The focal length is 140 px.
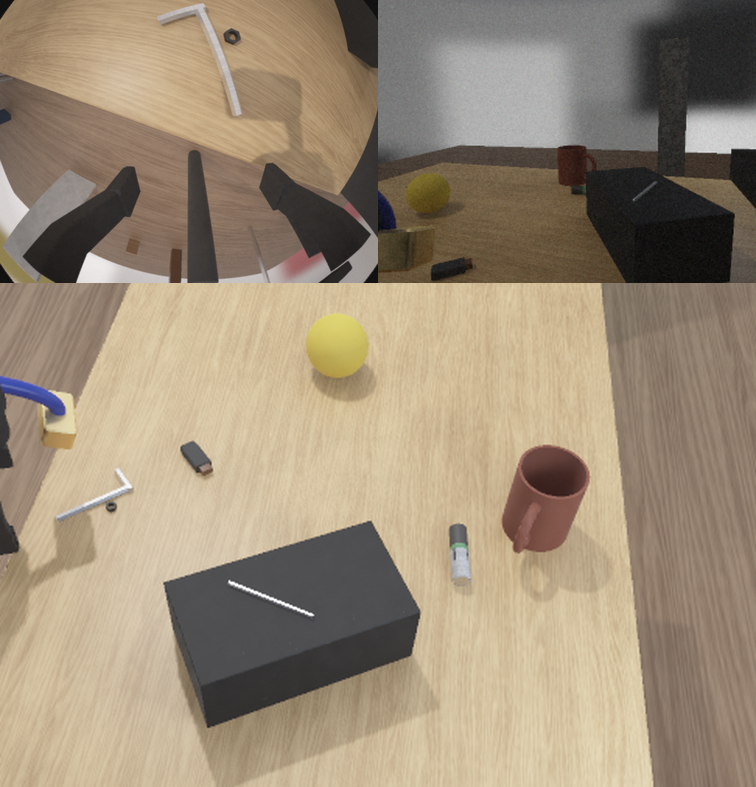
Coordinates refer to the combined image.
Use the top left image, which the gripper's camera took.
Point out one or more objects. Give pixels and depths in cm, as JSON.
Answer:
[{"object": "hex key", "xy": [214, 48], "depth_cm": 7.0}, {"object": "nut", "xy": [233, 33], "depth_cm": 6.8}]

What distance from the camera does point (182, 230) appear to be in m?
1.351

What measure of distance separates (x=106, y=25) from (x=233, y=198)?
1.335 metres

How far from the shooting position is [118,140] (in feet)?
3.067

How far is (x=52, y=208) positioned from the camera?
63.0 cm

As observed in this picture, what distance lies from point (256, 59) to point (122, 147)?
1037mm

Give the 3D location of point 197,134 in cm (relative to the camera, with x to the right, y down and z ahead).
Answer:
(0.6, -0.5, 9.7)

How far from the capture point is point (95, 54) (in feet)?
0.238

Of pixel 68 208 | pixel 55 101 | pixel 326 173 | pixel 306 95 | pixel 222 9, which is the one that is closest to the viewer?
pixel 222 9

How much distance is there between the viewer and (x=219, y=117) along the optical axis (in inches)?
3.64

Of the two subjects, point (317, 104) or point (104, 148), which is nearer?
point (317, 104)

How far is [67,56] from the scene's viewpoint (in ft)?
0.228

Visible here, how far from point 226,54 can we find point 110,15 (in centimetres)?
9.1

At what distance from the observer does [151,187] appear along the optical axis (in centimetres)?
109.8

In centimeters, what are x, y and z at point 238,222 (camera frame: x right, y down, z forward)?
(55.6, 89.8, 131.2)

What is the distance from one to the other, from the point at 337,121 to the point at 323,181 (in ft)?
0.281

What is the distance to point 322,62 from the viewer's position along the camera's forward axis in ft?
0.229

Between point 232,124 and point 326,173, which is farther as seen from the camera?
point 326,173
